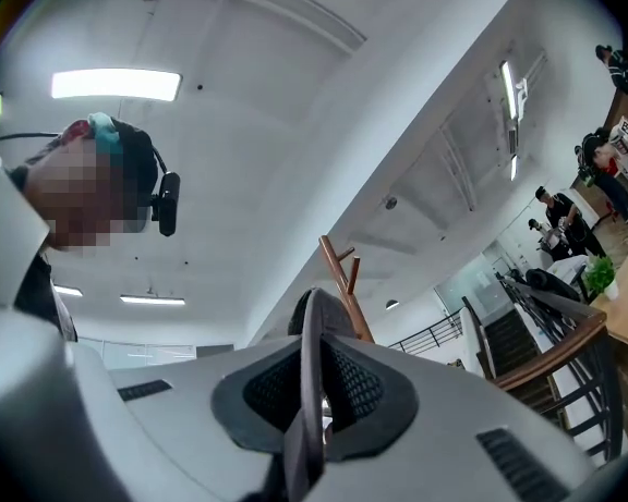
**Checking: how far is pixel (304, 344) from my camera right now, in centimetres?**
approx. 9.1 cm

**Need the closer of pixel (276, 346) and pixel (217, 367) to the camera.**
pixel (217, 367)

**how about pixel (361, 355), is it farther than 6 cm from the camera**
yes

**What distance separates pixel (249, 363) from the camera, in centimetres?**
approx. 7.0 cm

